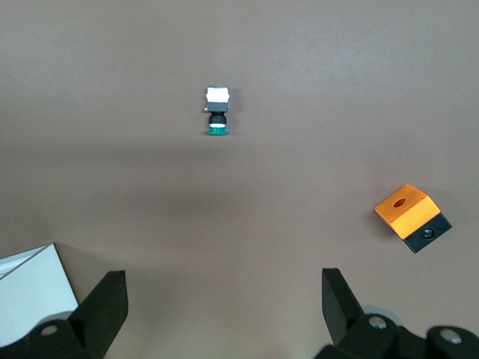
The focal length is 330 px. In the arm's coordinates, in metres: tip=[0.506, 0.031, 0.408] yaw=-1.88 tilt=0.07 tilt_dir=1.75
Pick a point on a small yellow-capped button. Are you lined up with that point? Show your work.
Small yellow-capped button: at (409, 208)
Going straight down, the gripper lands at: (254, 152)
Gap right in the picture: about 0.243 m
Gap up in the picture: about -0.079 m
Picture right, in the arm's axes = (cos(yaw), sin(yaw)) = (cos(-1.88), sin(-1.88)) = (-0.304, -0.953)
Picture up, in the arm's axes = (-sin(yaw), cos(yaw)) = (0.953, -0.304)
Move = gap right * picture right + gap up * picture up = 0.243 * (-0.304, -0.953) + (-0.079) * (0.953, -0.304) = (-0.149, -0.208) m
Goal = tip + move = (0.506, 0.031) + (-0.149, -0.208) = (0.357, -0.177) m
Length of the move = sqrt((-0.149)^2 + (-0.208)^2) = 0.256 m
Lined up (within 0.02 m)? 0.256 >= 0.02, so no
